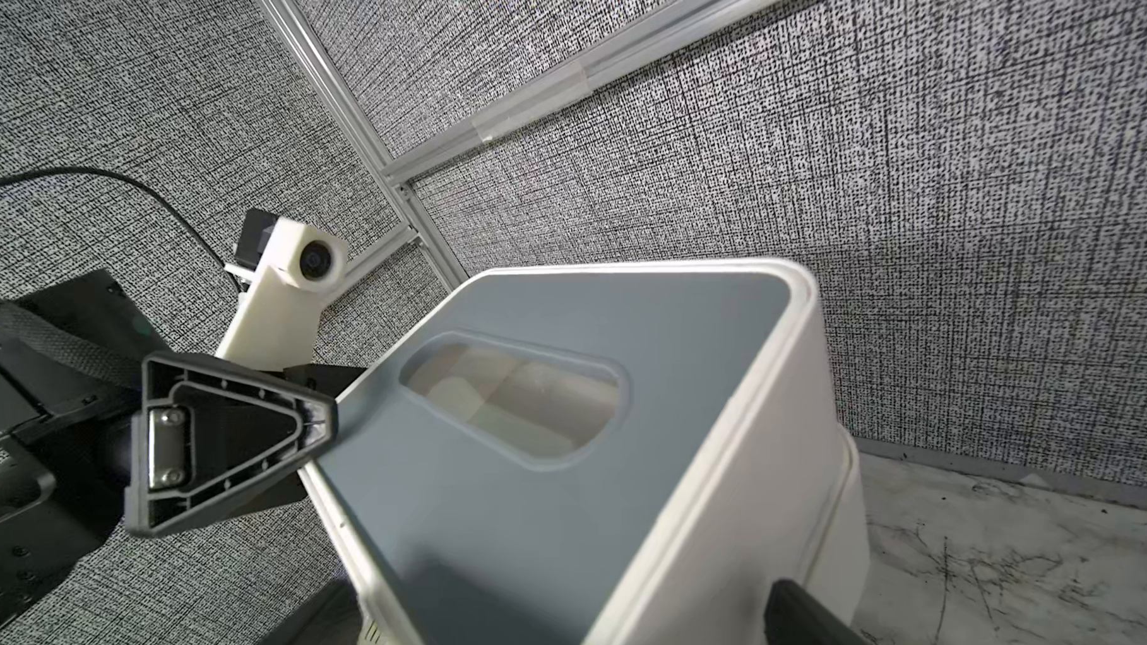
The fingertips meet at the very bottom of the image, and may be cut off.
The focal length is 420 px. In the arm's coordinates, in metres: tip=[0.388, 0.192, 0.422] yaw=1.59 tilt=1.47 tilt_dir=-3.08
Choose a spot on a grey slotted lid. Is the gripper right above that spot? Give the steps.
Grey slotted lid: at (562, 458)
Going straight down, the gripper lands at: (567, 609)
Gap right in the image ≈ 0.006 m
Gap up in the image ≈ 0.028 m
Image right, in the arm's axes = (cos(yaw), sin(yaw)) = (cos(1.59), sin(1.59)) = (-0.019, 1.000)
Image up, in the arm's axes = (-sin(yaw), cos(yaw)) = (-1.000, -0.019)
Move = gap right × image right + gap up × image up = 0.006 × (-0.019, 1.000) + 0.028 × (-1.000, -0.019) = (-0.028, 0.005) m
Goal = tip + move = (0.388, 0.192) + (-0.028, 0.005) = (0.360, 0.197) m
Length of the move = √((-0.028)² + 0.005²) = 0.028 m
Lined up (within 0.02 m)? 0.028 ≥ 0.02, so no
